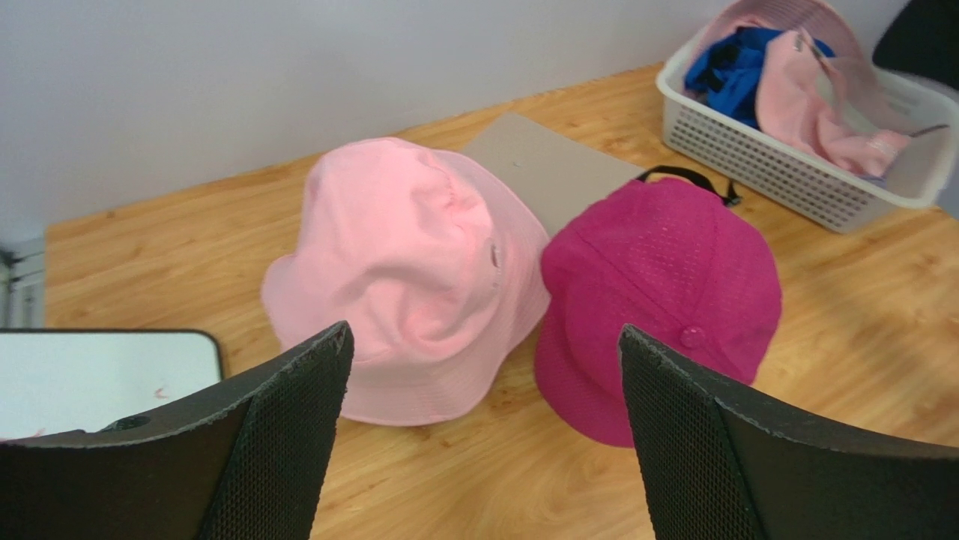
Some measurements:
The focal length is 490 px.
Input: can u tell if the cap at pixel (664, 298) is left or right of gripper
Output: Right, I think.
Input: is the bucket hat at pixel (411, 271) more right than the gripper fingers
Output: nope
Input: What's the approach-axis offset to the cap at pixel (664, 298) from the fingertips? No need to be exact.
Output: Still 0.11 meters.
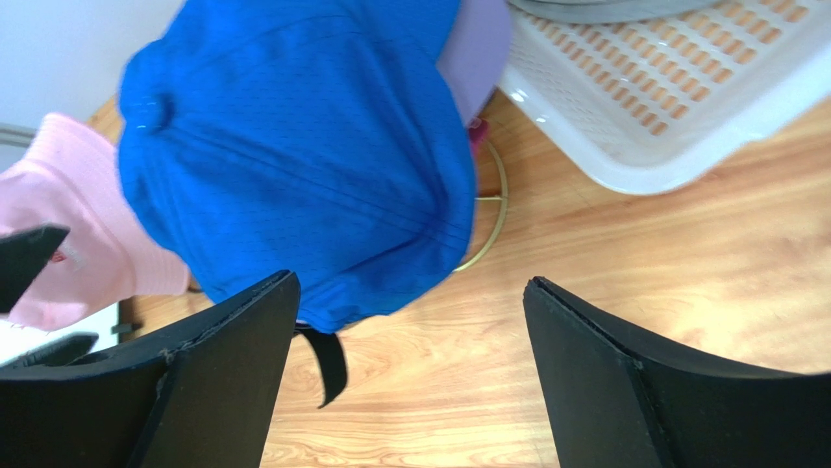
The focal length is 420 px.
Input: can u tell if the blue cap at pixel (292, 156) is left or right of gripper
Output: Left, I think.
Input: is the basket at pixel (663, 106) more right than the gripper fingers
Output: yep
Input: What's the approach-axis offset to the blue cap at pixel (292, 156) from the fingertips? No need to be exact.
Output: Still 0.07 meters.
